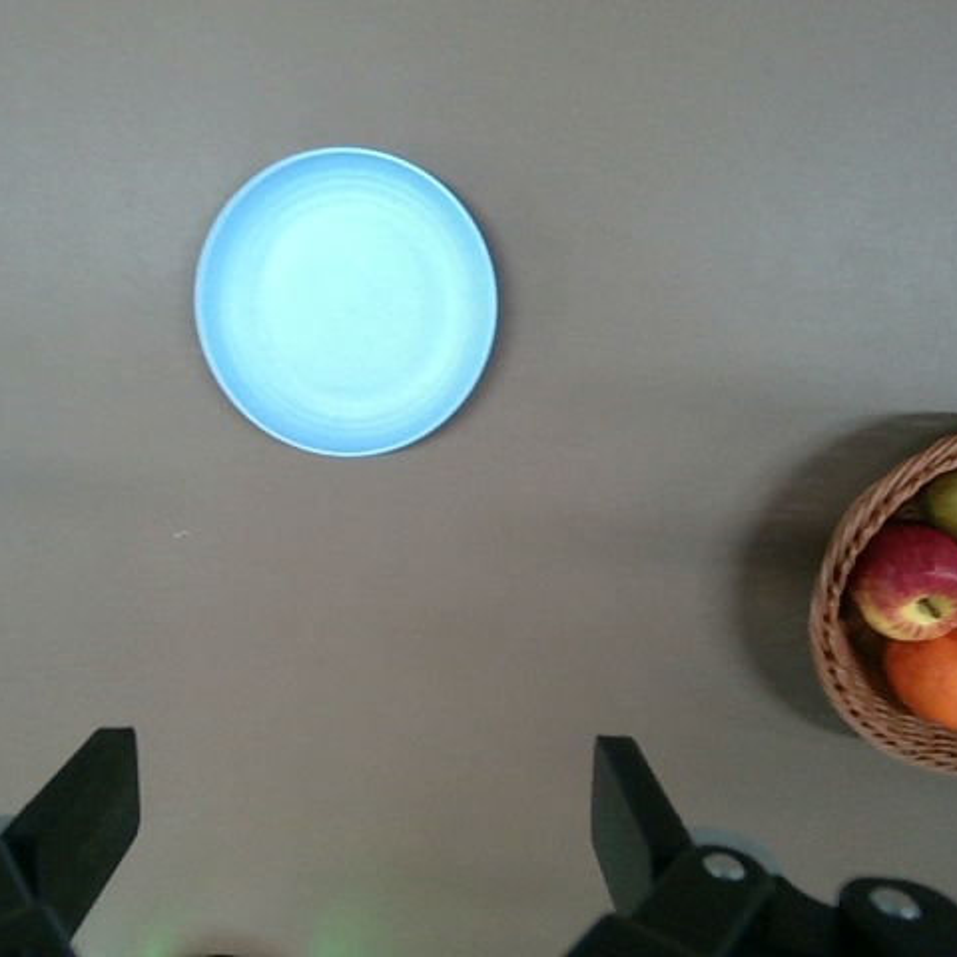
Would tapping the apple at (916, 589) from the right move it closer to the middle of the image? Yes.
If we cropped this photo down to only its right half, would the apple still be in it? Yes.
